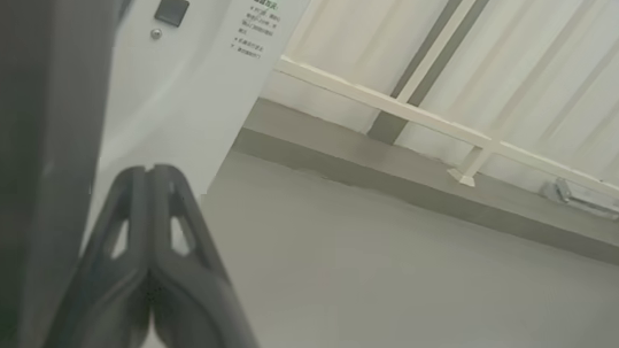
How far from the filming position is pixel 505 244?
74.86 inches

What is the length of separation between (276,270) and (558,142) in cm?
137.3

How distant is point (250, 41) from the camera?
445mm

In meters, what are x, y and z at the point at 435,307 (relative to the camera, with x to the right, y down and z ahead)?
(0.256, 0.280, 1.326)

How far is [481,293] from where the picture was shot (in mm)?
1517

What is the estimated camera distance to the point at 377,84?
5.718 feet

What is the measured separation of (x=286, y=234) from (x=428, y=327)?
1.066 ft

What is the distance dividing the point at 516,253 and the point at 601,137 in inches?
24.11

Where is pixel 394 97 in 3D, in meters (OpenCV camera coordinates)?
(0.243, -0.229, 1.766)

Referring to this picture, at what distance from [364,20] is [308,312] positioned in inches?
34.71

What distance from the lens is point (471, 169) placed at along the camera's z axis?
6.473ft

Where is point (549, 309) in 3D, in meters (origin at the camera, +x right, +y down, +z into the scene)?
(0.587, 0.337, 1.638)

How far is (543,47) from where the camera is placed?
6.190ft

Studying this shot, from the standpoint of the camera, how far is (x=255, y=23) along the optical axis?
0.437 m

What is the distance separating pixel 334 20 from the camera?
1571mm

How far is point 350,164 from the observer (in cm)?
164.0
